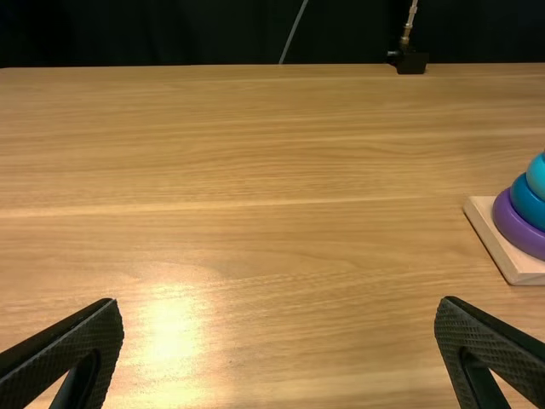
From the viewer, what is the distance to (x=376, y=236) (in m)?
0.285

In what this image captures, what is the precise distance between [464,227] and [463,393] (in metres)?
0.259

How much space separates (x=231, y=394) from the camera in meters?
0.191

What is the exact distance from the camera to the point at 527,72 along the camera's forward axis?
57.7 centimetres

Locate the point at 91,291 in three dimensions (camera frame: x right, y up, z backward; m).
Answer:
(-0.133, -0.065, -0.239)

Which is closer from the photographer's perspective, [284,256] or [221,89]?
[284,256]

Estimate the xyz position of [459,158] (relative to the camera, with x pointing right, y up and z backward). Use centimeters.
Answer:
(20.8, 5.0, -37.4)

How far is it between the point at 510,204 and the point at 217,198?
24.8cm

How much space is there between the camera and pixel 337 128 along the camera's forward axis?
42.0 cm

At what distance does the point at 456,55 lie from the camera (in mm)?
631

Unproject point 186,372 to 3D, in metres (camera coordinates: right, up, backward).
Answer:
(-0.054, -0.103, -0.199)

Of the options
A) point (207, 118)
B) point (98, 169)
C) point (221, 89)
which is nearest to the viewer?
point (98, 169)

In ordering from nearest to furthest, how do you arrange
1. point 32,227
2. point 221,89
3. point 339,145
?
point 32,227
point 339,145
point 221,89

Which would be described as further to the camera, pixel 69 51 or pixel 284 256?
pixel 69 51

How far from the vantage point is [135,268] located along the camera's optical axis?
255 millimetres

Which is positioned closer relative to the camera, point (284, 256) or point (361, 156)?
point (284, 256)

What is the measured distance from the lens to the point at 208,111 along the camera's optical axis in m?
0.446

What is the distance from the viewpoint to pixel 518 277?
244mm

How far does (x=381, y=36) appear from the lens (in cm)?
59.3

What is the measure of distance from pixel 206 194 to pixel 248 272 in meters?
0.101

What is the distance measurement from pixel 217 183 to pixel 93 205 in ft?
0.381

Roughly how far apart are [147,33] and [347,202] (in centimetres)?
47.3

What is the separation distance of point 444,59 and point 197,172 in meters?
0.562
